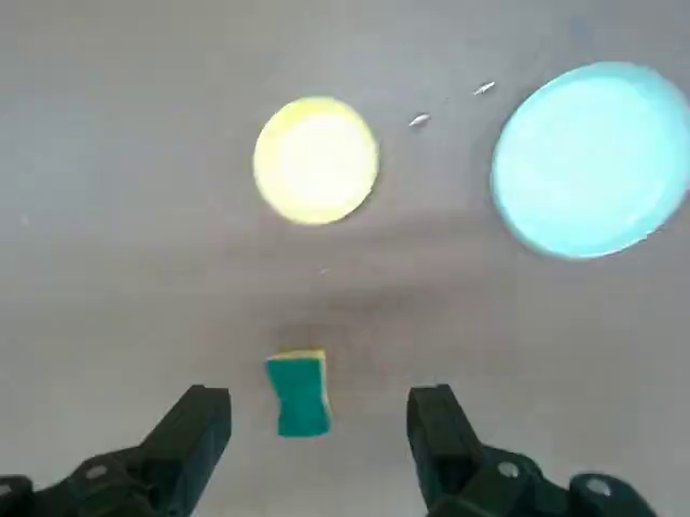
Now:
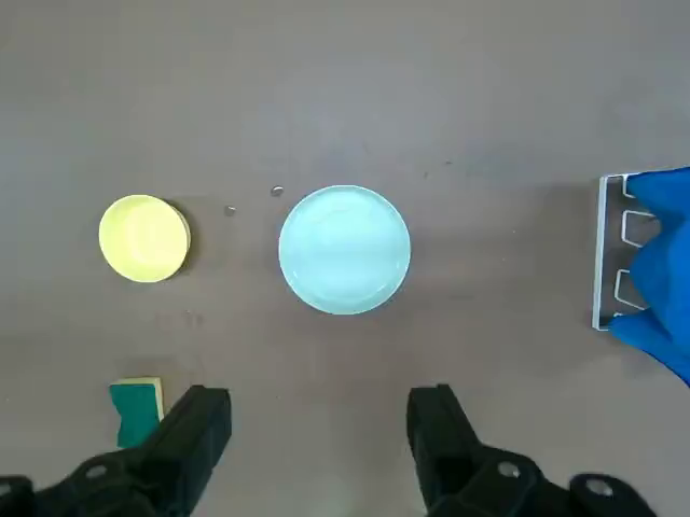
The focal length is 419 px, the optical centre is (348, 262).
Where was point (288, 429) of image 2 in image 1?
[489, 412]
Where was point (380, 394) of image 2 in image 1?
[619, 366]
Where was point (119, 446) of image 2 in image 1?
[279, 434]
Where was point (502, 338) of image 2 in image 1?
out of view
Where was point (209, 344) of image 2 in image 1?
[390, 304]
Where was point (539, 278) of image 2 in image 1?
out of view
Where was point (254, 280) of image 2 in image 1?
[453, 217]
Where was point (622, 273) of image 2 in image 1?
out of view
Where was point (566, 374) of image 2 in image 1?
out of view
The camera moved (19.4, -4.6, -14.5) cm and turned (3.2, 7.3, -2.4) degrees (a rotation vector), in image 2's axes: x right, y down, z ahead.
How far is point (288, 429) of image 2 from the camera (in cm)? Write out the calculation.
Match in image 1: (489, 412)
Lens distortion: small
Corrected for the turn = (489, 412) rotated by (-3.2, -7.3, 2.4) degrees = (427, 438)
Parallax in x = 427 - 288 = 139 px
Pixels from centre = 427 - 348 = 79 px
Depth = (focal length * move right - pixels from centre * move ahead) / parallax = (419 * 19.4 - 79 * (-14.5)) / 139 = (8128.6 - (-1145.5)) / 139 = 9274.1 / 139 = 66.7 cm
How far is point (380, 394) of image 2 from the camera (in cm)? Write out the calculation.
Match in image 1: (619, 366)
Lens distortion: small
Corrected for the turn = (619, 366) rotated by (-3.2, -7.3, 2.4) degrees = (547, 393)
Parallax in x = 547 - 380 = 167 px
Pixels from centre = 547 - 348 = 199 px
Depth = (focal length * move right - pixels from centre * move ahead) / parallax = (419 * 19.4 - 199 * (-14.5)) / 167 = (8128.6 - (-2885.5)) / 167 = 11014.1 / 167 = 66.0 cm
